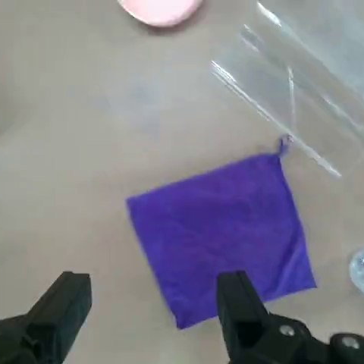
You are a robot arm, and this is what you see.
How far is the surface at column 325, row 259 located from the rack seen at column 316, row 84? 31.7 centimeters
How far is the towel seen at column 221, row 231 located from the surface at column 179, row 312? 18.7 centimeters
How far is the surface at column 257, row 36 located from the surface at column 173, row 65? 14.2 centimeters
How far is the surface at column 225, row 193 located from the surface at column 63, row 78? 34.5 centimeters
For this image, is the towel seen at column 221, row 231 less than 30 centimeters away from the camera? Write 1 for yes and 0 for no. 0
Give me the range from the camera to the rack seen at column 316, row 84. 49.0 centimeters
